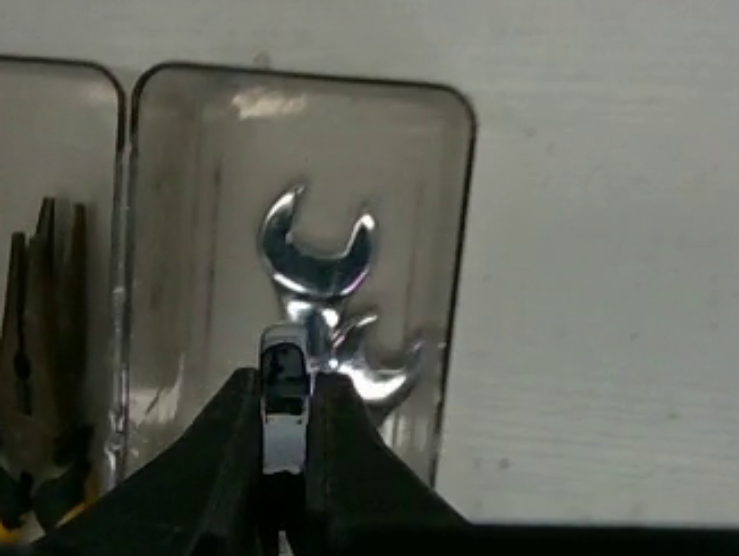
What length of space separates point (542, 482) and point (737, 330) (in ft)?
0.23

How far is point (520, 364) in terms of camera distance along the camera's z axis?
0.26m

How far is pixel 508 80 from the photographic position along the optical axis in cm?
24.7

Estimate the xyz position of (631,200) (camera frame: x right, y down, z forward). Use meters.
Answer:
(0.073, -0.021, 0.251)

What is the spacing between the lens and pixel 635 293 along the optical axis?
25.6 centimetres

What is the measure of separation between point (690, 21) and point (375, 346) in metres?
0.12

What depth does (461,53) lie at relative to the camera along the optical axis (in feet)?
0.81

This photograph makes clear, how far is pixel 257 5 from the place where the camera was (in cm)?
24.6

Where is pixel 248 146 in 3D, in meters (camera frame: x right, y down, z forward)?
(-0.035, -0.038, 0.253)

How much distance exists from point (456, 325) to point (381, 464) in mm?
163

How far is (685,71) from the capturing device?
0.24 m

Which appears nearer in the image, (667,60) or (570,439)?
(667,60)

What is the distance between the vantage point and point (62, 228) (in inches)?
10.08

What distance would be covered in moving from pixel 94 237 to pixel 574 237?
13.9cm

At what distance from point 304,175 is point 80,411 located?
0.10 metres

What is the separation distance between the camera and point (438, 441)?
10.49 inches

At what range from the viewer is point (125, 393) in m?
0.27

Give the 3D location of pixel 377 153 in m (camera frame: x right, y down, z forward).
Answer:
(0.002, -0.035, 0.252)

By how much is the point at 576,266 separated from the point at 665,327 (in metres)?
0.03
